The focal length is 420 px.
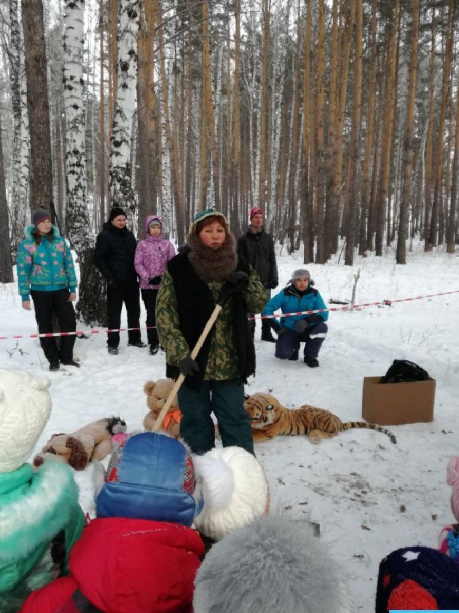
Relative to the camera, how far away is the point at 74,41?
260 inches

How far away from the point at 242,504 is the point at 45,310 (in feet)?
14.1

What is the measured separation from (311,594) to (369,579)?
1.51m

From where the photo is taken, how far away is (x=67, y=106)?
6979mm

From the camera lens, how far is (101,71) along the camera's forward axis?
19260 mm

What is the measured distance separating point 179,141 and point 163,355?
65.0ft

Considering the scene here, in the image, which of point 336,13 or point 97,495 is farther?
point 336,13

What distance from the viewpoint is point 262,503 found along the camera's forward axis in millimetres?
1447

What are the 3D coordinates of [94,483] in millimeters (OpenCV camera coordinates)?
(-433, 568, 1339)

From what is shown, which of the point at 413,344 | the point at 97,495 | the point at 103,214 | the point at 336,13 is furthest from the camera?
the point at 103,214

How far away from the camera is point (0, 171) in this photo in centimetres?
1023

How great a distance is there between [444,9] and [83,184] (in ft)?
61.9

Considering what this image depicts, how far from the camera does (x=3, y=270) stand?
35.0 feet

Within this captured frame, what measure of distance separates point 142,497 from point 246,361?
157 centimetres

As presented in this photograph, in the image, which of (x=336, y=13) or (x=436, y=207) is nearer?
(x=336, y=13)

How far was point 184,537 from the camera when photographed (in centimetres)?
118

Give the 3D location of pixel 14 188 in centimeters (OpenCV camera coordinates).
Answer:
(-707, -388, 1370)

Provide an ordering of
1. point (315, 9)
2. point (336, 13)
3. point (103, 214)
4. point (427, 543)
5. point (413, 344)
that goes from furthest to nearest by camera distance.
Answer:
1. point (103, 214)
2. point (315, 9)
3. point (336, 13)
4. point (413, 344)
5. point (427, 543)

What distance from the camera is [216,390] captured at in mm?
2827

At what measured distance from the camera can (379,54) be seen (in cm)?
1832

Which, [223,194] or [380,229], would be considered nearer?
[380,229]

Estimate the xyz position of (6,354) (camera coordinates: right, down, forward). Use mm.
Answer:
(-2979, 636, 5548)

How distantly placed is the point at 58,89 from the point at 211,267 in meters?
25.9
